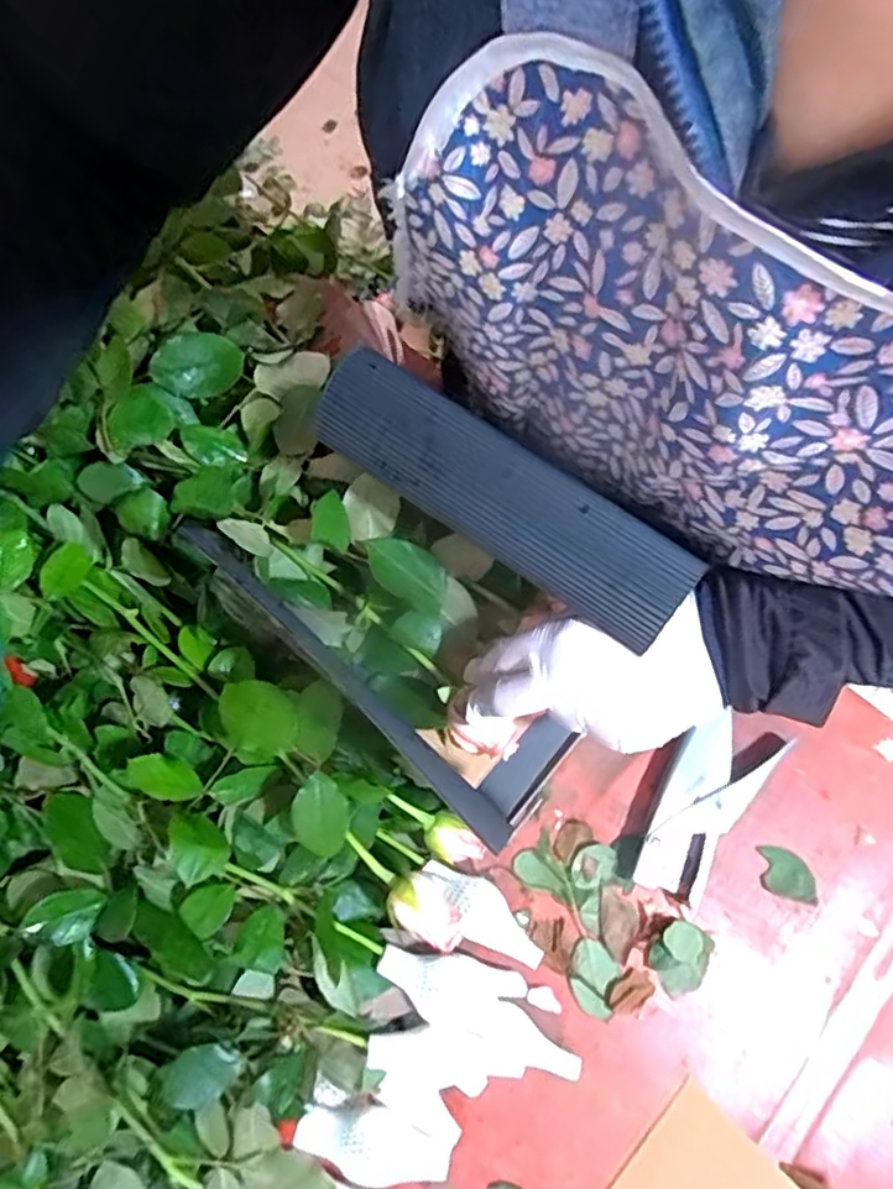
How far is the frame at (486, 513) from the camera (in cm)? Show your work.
Edges: (183, 528), (511, 837)
True size ≈ 25.6 cm
Size in the image = √((511 - 183)² + (837 - 528)²) = 451 px
Focal length ≈ 710 px
Distance = focal length × true size / size in the image = 710 × 25.6 / 451 = 40.3 cm
